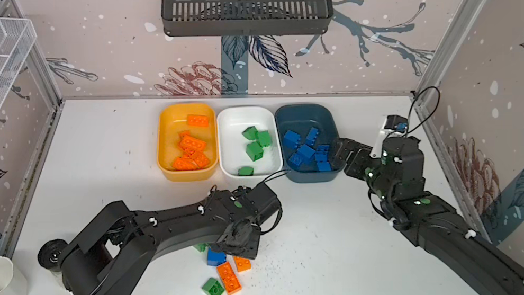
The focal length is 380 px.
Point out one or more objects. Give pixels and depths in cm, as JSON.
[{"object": "blue square lego brick", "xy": [291, 139], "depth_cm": 108.8}, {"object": "blue held lego brick", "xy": [305, 160], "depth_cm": 105.4}, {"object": "green lego brick", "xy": [211, 284], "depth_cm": 83.9}, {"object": "blue long lego brick", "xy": [313, 134], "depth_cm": 109.9}, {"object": "green lego brick", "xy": [264, 137], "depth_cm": 108.7}, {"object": "orange lego brick", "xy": [185, 162], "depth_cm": 105.5}]
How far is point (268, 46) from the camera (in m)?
1.157
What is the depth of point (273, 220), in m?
0.745
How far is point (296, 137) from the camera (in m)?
1.092
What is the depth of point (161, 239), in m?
0.504
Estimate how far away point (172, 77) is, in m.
1.228
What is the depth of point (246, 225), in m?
0.656
